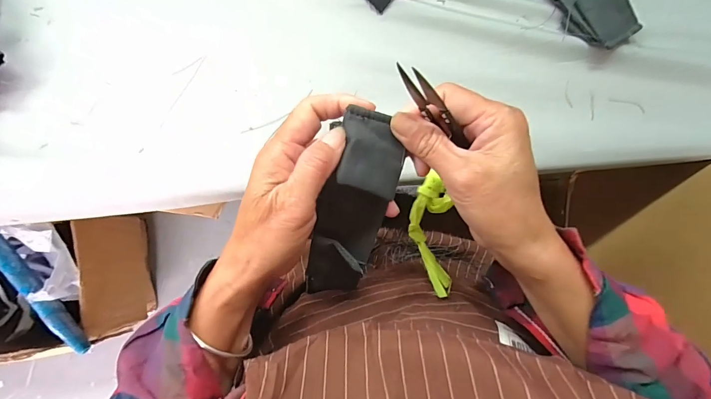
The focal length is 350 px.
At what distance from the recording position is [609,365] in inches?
8.51

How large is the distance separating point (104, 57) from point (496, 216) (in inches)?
15.30

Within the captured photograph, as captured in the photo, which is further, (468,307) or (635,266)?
(635,266)

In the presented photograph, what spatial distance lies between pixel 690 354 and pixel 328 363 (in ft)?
0.733

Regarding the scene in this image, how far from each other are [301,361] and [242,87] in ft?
0.848

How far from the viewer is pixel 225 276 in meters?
0.212

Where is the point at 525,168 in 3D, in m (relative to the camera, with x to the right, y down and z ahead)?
(0.096, -0.018, 0.198)

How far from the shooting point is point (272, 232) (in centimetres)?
20.2

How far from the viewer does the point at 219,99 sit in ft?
1.100

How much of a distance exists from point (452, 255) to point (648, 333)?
0.208 metres

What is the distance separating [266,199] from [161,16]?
0.272m

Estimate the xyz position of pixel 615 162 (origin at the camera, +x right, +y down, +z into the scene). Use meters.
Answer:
(0.238, -0.034, 0.320)

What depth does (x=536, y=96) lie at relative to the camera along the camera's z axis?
13.14 inches

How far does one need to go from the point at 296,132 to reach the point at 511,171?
0.422 ft

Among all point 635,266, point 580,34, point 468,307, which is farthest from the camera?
point 635,266

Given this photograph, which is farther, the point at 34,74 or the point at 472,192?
the point at 34,74

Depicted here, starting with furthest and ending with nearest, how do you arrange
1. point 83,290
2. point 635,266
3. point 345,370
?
point 83,290 → point 635,266 → point 345,370

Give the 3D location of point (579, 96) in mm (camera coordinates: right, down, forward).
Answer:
(210, -97, 328)

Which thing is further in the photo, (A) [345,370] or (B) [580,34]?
(B) [580,34]

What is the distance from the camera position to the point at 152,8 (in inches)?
13.67

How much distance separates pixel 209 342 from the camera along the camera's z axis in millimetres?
221

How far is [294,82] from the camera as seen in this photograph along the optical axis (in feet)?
1.102

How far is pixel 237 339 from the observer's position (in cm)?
24.5
